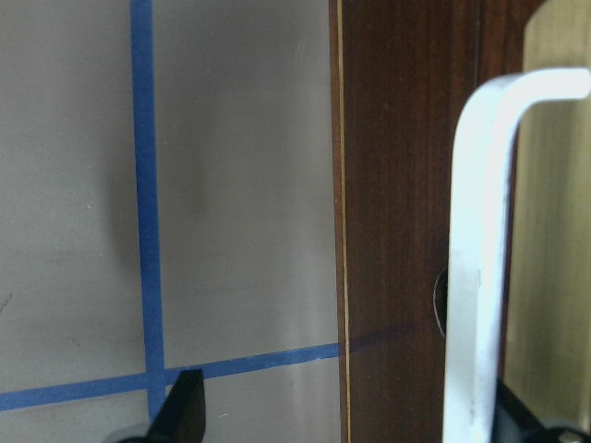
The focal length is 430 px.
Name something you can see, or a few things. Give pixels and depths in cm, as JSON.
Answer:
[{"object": "white bent handle", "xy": [476, 278], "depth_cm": 12.8}]

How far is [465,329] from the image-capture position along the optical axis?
5.18 inches

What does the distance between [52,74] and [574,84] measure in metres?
0.21

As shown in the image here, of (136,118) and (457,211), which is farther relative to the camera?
(136,118)

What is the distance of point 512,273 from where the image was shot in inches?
5.32

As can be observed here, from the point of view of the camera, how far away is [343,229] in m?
0.26

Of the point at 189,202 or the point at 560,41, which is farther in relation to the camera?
the point at 189,202

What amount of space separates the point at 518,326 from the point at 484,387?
0.080ft

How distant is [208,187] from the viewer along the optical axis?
0.24 metres

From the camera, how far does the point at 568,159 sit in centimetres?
11.3

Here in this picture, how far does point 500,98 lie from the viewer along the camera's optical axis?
119mm

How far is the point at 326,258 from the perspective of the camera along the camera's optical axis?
27.1cm

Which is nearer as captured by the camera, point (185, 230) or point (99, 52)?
point (99, 52)

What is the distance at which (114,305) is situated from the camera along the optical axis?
229 mm

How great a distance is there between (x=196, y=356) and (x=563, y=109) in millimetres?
218

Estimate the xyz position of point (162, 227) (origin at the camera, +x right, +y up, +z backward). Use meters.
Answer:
(-0.073, -0.002, -0.231)

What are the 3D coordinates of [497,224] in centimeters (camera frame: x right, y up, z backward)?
(5.8, 0.0, -12.5)

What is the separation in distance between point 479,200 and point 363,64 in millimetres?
121
